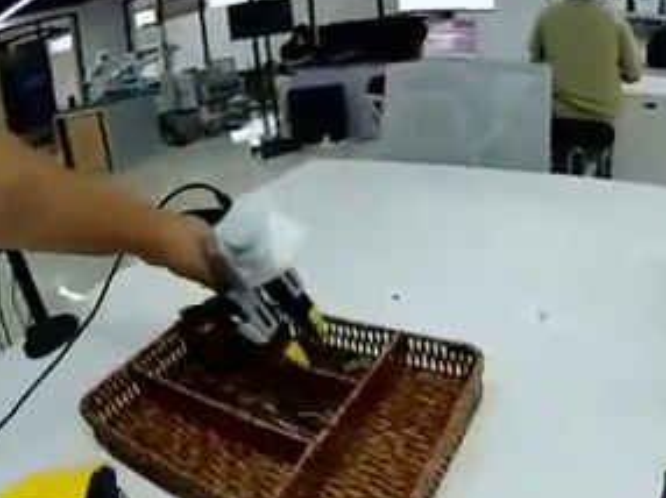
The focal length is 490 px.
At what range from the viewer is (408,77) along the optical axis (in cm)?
122.3

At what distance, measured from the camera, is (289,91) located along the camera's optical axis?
4633 millimetres

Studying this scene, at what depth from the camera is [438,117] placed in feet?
3.92

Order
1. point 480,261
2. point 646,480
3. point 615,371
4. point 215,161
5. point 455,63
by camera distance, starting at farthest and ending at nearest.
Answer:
point 215,161 > point 455,63 > point 480,261 > point 615,371 > point 646,480

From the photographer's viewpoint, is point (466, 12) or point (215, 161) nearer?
point (466, 12)

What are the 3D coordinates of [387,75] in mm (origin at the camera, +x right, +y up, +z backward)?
(140, 464, -1253)

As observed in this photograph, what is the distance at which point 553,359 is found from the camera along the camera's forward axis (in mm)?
498

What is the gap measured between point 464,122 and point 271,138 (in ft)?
12.93

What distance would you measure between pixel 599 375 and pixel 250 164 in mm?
4126

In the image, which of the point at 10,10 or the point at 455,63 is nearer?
the point at 455,63

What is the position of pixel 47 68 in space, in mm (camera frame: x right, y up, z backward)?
(-4002, 2498, -5685)

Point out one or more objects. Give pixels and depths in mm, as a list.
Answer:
- basket (390,457): 411 mm

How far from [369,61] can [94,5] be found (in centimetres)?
416.5

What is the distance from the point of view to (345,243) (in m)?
0.84

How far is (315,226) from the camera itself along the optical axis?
3.042ft

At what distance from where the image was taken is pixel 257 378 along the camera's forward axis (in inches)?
20.42

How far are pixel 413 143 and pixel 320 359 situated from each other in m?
0.83

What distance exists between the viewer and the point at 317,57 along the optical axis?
4893 mm
